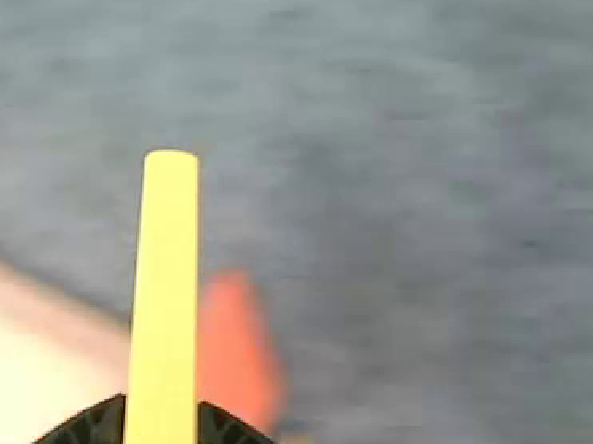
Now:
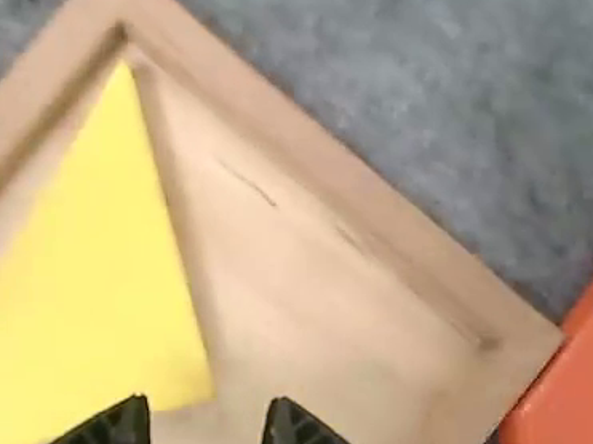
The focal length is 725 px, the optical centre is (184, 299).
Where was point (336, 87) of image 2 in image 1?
out of view
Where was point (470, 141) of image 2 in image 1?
[66, 219]
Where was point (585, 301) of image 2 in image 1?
hidden
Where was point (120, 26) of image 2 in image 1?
out of view
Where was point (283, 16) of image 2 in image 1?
out of view
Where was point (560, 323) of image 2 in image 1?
hidden
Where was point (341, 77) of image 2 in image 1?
out of view
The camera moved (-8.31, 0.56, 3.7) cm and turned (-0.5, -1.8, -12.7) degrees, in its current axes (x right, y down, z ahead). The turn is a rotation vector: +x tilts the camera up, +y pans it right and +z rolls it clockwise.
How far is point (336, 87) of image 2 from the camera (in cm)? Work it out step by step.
In image 1: out of view, so can't triangulate
Depth by eye ≈ 15.8 cm
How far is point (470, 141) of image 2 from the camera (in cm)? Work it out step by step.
In image 1: (66, 219)
Lens distortion: small
Without the rotation = (66, 219) rotated by (0.5, 1.8, 12.7) degrees = (110, 192)
Parallax in x = 110 - 470 = -360 px
Pixels from centre = 110 - 184 = -74 px
Depth = (focal length × move right - pixels from centre × move ahead) / parallax = (725 × (-8.31) - (-74) × 3.7) / (-360) = (-6024.75 - (-273.8)) / (-360) = -5750.95 / (-360) = 16.0 cm
